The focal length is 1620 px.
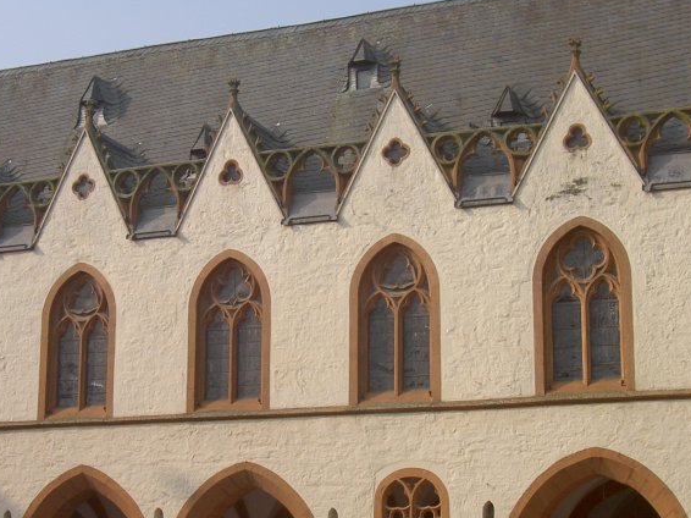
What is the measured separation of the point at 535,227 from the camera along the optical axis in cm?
2588

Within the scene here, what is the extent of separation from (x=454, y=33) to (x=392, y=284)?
6.72 meters

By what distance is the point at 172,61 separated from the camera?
33.8 m

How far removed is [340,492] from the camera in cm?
2604

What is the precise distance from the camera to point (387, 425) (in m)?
26.0

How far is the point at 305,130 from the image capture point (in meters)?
30.5

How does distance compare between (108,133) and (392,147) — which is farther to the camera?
(108,133)

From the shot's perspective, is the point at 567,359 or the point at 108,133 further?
the point at 108,133

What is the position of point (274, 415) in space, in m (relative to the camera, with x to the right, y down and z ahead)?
(-1.18, 2.60, 26.71)

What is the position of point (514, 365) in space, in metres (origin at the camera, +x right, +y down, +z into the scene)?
(2.65, 1.68, 25.47)

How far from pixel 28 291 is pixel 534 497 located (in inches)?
395

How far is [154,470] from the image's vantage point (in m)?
27.3

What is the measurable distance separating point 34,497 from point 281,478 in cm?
467

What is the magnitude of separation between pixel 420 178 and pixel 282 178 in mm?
2542

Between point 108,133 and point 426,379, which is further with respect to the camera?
point 108,133

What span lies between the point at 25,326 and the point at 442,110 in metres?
8.52

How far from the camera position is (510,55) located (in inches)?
1188

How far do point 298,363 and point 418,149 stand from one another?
160 inches

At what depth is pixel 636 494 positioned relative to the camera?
28.8 metres

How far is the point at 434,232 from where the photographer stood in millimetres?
26497

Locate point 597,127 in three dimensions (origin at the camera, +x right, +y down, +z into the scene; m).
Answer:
(4.00, -2.08, 25.96)
